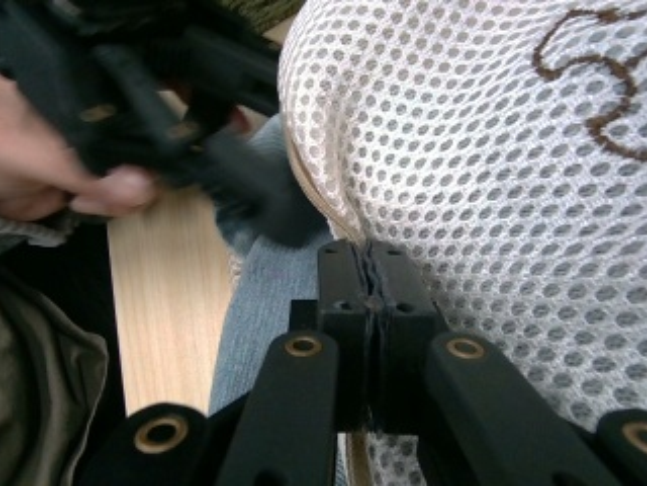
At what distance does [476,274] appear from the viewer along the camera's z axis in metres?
0.113

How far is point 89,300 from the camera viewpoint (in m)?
0.369

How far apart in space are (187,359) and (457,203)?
0.489 feet

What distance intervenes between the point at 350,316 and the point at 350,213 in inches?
2.36

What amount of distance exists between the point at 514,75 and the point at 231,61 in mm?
103

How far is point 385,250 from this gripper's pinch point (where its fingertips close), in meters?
0.011

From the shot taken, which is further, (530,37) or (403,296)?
(530,37)

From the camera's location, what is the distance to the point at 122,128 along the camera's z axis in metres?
0.135

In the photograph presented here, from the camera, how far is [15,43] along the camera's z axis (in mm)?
136

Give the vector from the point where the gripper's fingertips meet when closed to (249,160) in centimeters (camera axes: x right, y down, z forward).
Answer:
(-2.9, -3.2, 2.1)

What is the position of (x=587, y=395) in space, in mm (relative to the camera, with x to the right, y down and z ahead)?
(52, 30, 87)

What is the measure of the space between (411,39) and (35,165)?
153 millimetres

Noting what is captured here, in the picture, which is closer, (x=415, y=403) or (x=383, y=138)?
(x=415, y=403)

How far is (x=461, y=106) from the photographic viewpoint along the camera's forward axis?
14.4 centimetres

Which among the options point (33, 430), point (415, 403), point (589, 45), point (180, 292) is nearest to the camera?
point (415, 403)

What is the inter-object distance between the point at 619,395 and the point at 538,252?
0.032 metres

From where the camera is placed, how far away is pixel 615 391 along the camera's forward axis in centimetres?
8.5

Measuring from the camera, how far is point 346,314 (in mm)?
83

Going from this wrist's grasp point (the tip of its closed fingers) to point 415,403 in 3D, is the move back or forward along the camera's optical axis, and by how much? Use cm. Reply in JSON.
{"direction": "back", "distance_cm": 3.0}

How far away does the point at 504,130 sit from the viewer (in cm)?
13.5

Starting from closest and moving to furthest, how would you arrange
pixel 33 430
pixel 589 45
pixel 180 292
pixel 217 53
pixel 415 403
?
pixel 415 403
pixel 589 45
pixel 217 53
pixel 180 292
pixel 33 430

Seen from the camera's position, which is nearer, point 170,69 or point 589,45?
point 589,45

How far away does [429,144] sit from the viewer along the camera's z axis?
5.55 inches

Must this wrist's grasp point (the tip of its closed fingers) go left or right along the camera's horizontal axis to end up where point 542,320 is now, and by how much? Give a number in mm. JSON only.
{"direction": "right", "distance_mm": 40}

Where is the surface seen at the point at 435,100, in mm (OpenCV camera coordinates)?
(36, -46, 142)

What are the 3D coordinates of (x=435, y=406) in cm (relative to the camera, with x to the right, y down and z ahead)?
(1.8, 2.6, 7.1)

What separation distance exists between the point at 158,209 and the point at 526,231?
20.6cm
